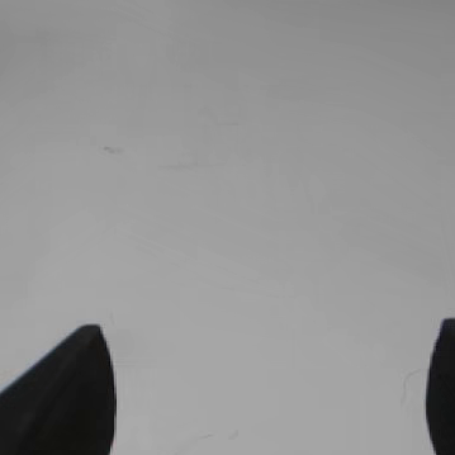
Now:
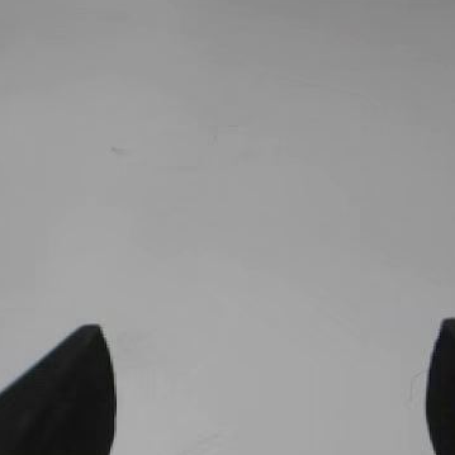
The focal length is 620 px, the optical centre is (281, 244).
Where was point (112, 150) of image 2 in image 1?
[107, 149]
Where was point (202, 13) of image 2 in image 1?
[198, 11]
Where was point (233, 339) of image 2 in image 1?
[229, 339]
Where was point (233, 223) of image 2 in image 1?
[229, 223]
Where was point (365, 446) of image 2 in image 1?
[360, 446]
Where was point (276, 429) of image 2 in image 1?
[272, 429]
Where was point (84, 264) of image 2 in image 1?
[79, 263]
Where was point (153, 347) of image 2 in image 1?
[149, 347]
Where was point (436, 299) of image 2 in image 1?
[431, 300]
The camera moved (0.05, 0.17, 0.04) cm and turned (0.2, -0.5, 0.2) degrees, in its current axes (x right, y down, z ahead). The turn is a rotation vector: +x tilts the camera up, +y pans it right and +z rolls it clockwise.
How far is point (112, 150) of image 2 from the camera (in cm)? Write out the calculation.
In image 1: (107, 149)
Lens distortion: small
Corrected for the turn = (107, 149) rotated by (-0.2, 0.5, -0.2) degrees = (113, 152)
Disparity in y = 152 - 150 = 2 px, too small to triangulate
Depth by eye ≈ 44.6 cm
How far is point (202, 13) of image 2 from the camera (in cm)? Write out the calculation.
In image 1: (198, 11)
Lens distortion: small
Corrected for the turn = (198, 11) rotated by (-0.2, 0.5, -0.2) degrees = (203, 14)
Disparity in x = 203 - 202 = 1 px, too small to triangulate
Depth by eye ≈ 55.4 cm
